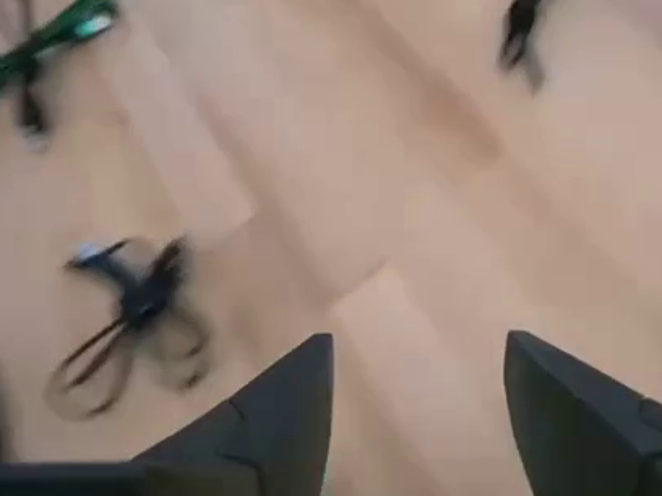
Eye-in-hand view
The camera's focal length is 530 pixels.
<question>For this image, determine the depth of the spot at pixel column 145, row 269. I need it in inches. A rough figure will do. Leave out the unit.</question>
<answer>13</answer>
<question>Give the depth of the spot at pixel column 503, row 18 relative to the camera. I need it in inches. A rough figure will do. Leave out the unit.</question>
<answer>13</answer>
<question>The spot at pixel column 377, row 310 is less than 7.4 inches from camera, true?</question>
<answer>Nope</answer>
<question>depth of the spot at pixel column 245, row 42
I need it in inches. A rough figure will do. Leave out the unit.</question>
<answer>15</answer>
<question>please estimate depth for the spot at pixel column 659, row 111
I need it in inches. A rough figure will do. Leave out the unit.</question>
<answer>11</answer>
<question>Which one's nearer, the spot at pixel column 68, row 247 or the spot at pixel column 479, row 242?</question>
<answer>spot at pixel column 479, row 242</answer>
